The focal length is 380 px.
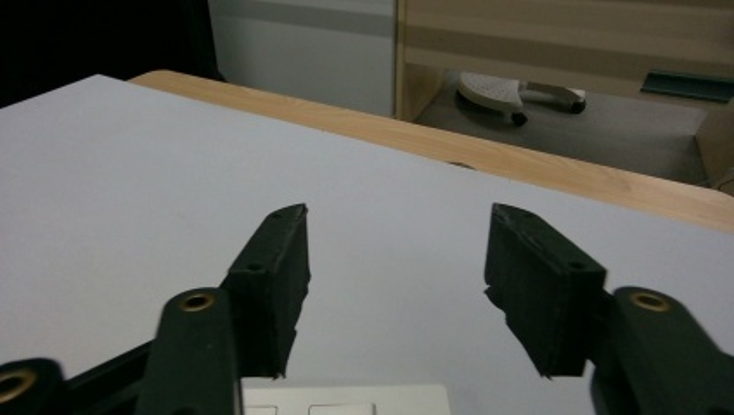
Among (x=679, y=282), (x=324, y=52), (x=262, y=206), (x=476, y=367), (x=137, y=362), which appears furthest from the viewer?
(x=324, y=52)

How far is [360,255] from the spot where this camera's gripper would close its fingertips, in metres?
0.16

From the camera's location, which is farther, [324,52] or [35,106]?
[324,52]

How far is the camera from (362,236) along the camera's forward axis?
0.29m

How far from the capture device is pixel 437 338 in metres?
0.22

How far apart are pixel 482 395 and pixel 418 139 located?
0.30m

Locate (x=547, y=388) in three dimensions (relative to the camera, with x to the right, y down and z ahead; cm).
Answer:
(9.5, 9.5, 19.5)

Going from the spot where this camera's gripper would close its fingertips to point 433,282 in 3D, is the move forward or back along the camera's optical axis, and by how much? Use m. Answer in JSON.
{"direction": "forward", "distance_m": 0.138}

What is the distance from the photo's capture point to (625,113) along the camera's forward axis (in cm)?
171.8

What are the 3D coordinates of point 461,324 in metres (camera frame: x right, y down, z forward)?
(0.057, 0.070, 0.226)

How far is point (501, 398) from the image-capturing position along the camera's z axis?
0.629ft

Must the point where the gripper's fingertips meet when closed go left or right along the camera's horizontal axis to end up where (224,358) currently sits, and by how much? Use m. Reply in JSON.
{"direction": "left", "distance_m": 0.030}

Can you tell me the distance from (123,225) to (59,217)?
62 mm

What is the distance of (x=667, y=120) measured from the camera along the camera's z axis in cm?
166.4

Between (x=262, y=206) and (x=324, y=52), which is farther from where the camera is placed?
(x=324, y=52)

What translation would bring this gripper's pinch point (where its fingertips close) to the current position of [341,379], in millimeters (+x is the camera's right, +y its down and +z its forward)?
(-22, 86, 89)

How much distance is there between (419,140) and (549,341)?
372 millimetres

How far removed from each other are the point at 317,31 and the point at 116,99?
44.32 inches

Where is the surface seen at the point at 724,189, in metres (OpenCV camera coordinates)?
(1.138, -0.057, 1.189)

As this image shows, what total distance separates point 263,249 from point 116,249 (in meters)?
0.26

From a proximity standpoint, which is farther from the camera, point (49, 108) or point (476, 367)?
point (49, 108)

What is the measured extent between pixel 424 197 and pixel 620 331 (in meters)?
0.26

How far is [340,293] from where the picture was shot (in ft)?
0.81

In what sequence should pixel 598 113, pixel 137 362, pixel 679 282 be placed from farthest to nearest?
pixel 598 113 > pixel 679 282 > pixel 137 362

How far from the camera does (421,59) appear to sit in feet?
4.55

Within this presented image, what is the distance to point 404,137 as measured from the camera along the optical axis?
436mm

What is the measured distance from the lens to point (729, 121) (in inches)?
49.83
